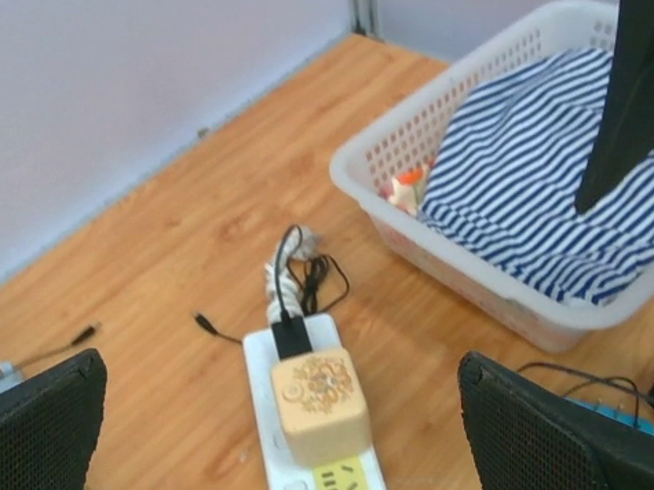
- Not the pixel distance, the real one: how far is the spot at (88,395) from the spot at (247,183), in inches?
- 22.0in.
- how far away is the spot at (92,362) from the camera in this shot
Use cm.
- 13.3cm.
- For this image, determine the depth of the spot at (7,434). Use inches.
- 3.6in.
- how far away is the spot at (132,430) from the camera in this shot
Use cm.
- 48.1cm.
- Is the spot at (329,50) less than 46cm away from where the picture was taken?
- Nope.
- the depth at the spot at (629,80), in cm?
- 23.8cm.
